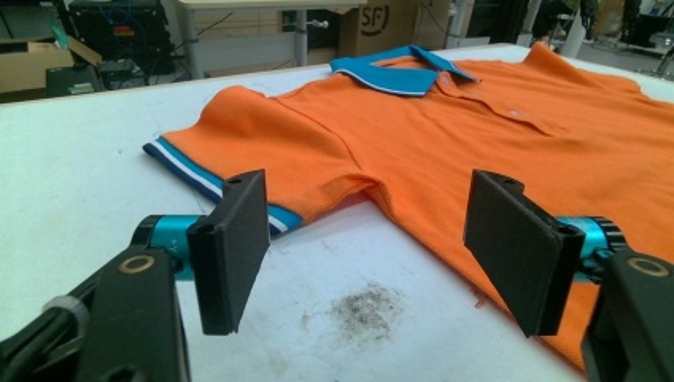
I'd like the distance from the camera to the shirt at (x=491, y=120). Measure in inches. around 13.1 inches
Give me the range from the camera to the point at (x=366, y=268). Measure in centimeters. around 17.3 centimeters
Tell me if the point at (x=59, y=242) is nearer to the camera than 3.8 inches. no
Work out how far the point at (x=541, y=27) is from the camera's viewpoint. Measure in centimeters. around 240.7 centimeters
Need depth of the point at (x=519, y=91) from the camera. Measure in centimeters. around 41.7 centimeters
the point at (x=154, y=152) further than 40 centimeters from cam no
